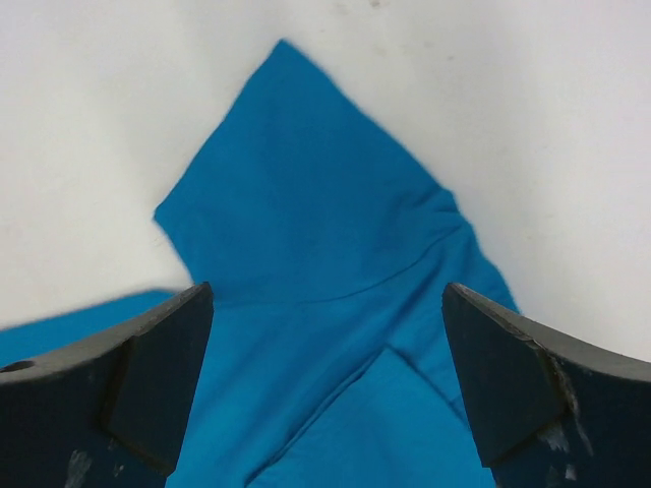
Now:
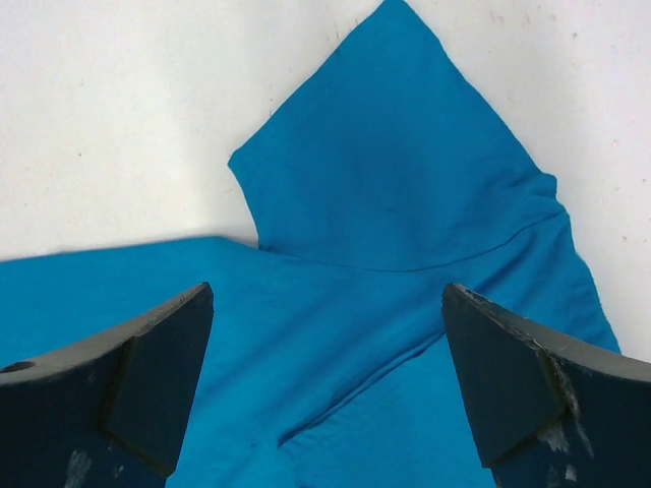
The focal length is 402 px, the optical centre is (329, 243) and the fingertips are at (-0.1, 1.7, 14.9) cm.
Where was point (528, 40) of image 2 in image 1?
[410, 67]
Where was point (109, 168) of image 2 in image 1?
[40, 236]
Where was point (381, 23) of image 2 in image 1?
[276, 66]
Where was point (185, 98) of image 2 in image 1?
[107, 156]
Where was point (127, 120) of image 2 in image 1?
[52, 186]
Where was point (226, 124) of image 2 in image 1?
[146, 181]
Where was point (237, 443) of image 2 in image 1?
out of view
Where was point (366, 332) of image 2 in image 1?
[309, 363]
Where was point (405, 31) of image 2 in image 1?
[298, 71]
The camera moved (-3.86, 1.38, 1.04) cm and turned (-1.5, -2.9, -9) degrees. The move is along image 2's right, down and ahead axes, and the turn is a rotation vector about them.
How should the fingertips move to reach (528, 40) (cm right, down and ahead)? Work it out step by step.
Same point in image 1: (410, 67)
Lens distortion: small
Corrected for the turn = (410, 67) rotated by (1.5, 2.9, 9) degrees = (461, 69)
Disparity in x = 461 − 528 = -67 px
Pixels from centre = 461 − 329 = 132 px
Depth = (focal length × move right − pixels from centre × move ahead) / disparity = (402 × (-3.86) − 132 × 1.04) / (-67) = (-1551.72 − 137.28) / (-67) = -1689 / (-67) = 25.2 cm
Right of the camera ≈ 12.7 cm
Down from the camera ≈ -12.9 cm
From the fingertips = (right, down, depth) − fingertips = (12.7, -12.9, 25.2) − (-0.1, 1.7, 14.9) = (12.8, -14.6, 10.3) cm
Between the fingers? no
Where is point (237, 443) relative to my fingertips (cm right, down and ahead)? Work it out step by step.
Same point in image 1: out of view, so can't triangulate
Depth by eye ≈ 30.5 cm
Right of the camera ≈ -7.0 cm
Down from the camera ≈ 15.4 cm
From the fingertips = (right, down, depth) − fingertips = (-7.0, 15.4, 30.5) − (-0.1, 1.7, 14.9) = (-6.9, 13.7, 15.6) cm
Between the fingers? no
